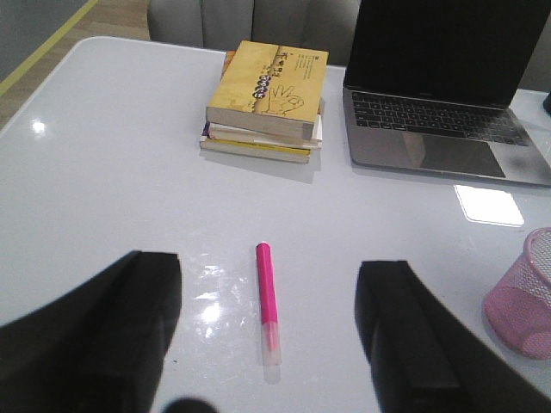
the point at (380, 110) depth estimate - 27.5 in.
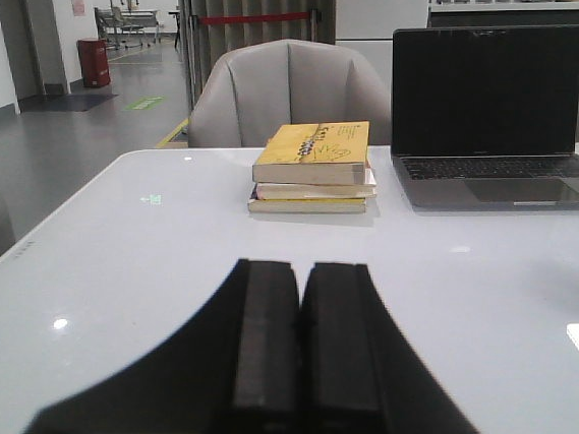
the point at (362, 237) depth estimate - 22.9 in.
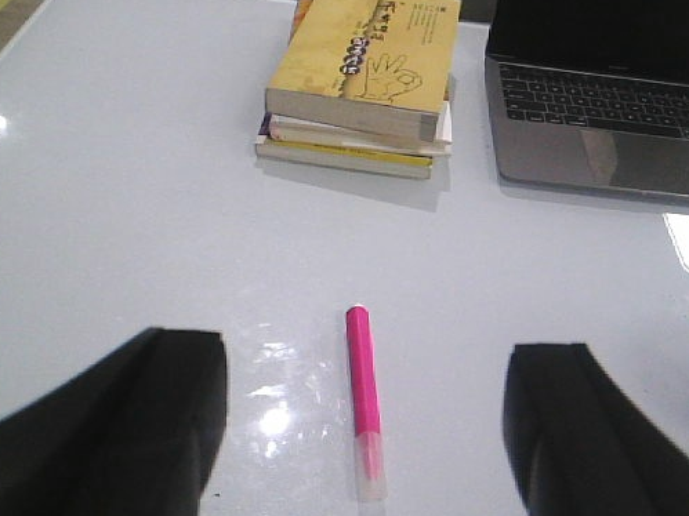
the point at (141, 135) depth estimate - 23.4 in.
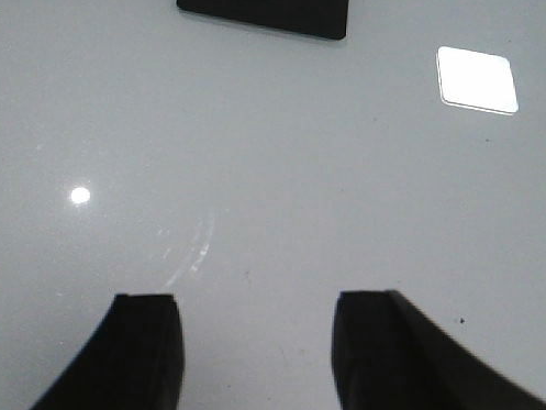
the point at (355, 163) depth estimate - 17.3 in.
